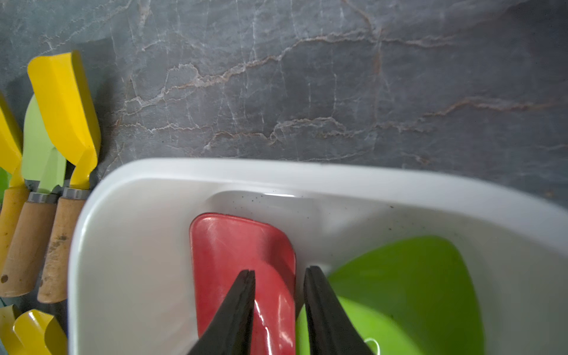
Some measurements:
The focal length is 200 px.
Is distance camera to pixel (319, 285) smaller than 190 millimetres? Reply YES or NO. YES.
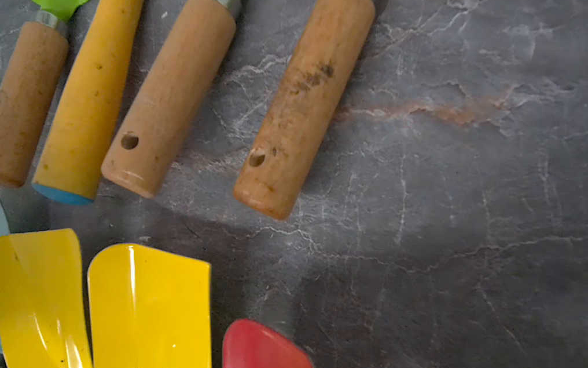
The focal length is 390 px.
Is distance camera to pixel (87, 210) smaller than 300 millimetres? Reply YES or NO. YES.
